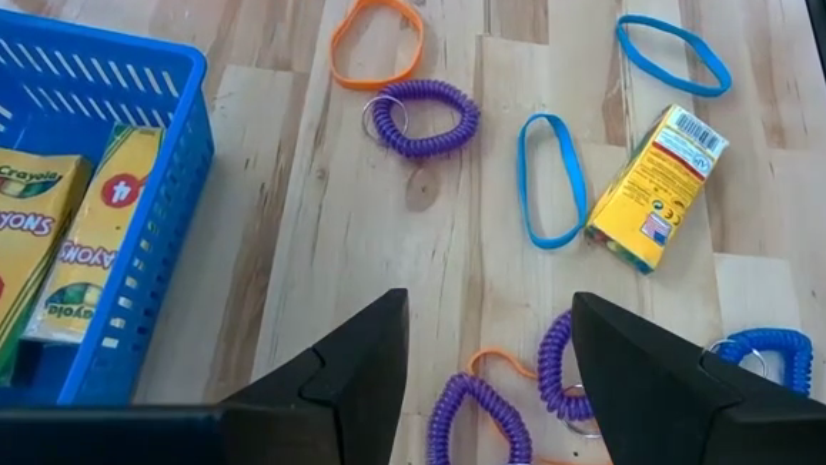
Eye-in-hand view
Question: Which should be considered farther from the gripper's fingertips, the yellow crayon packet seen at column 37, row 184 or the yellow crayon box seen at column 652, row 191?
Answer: the yellow crayon packet

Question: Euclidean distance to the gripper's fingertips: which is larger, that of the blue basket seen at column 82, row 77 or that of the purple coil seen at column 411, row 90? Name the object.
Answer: the blue basket

